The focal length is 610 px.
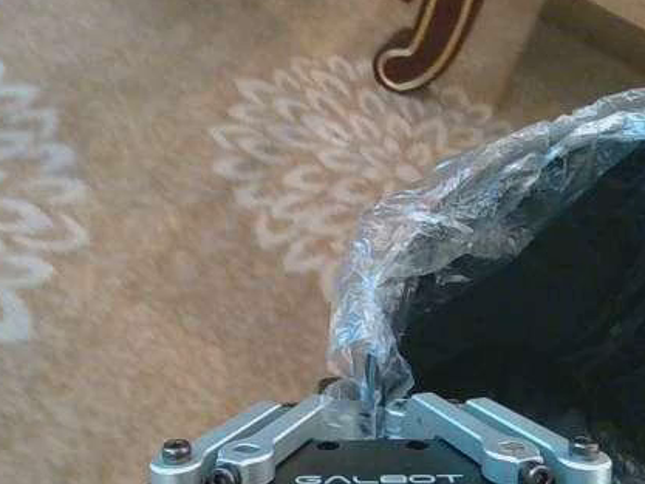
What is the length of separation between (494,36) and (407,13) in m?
0.16

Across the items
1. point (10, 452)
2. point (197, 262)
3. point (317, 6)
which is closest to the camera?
point (10, 452)

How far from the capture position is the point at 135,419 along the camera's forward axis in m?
0.46

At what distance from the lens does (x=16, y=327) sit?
48.1 cm

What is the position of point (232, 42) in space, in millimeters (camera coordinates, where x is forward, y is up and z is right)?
(797, 259, -116)

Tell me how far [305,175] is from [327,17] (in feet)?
1.11

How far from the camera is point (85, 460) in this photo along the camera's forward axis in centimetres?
43.7

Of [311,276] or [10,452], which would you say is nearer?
[10,452]

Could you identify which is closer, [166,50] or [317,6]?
[166,50]

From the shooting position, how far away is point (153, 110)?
26.67 inches

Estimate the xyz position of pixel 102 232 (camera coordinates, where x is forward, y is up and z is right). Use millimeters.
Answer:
(560, 8, -200)

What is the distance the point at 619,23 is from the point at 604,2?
80 mm

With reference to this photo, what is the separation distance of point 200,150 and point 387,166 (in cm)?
22.2

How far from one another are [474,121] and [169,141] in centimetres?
42.3

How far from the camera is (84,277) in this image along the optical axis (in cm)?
52.6

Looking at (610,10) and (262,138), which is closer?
(262,138)

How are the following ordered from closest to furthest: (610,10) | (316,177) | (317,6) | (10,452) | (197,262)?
(10,452), (197,262), (316,177), (317,6), (610,10)

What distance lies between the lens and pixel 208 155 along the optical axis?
0.66 meters

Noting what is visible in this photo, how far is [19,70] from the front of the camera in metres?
0.65

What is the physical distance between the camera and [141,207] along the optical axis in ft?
1.94

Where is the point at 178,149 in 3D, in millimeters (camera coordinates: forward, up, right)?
(651, 98, -152)

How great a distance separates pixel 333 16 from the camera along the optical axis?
0.91 meters

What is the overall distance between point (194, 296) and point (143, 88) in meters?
0.28
